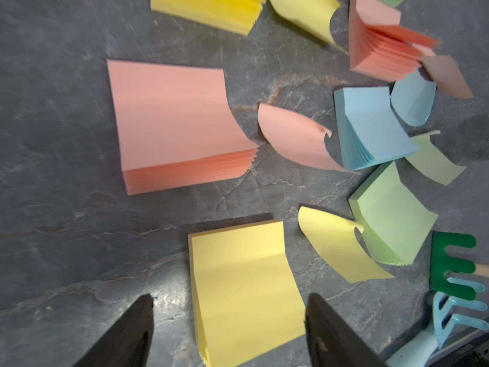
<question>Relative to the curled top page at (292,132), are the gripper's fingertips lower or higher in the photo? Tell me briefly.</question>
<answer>In the photo, the gripper's fingertips appear lower than the curled top page at (292,132).</answer>
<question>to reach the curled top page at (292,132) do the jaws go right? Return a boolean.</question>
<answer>True</answer>
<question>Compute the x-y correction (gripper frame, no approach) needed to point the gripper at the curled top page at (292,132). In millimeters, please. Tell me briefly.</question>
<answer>Shift 60 millimeters right and 43 millimeters up.</answer>
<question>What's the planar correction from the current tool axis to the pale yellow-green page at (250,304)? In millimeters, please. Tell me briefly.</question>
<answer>Move 17 millimeters right and 39 millimeters down.</answer>
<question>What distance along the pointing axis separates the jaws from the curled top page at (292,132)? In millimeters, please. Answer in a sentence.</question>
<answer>The approach-axis offset between the TCP and the curled top page at (292,132) is 125 millimeters.</answer>
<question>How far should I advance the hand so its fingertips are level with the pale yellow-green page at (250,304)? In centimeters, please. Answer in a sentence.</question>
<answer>Projected onto the approach axis, the distance from the fingertips to the pale yellow-green page at (250,304) comes to 2.9 centimeters.</answer>
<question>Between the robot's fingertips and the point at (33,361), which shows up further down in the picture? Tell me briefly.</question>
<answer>In the picture, the point at (33,361) appears further down.</answer>
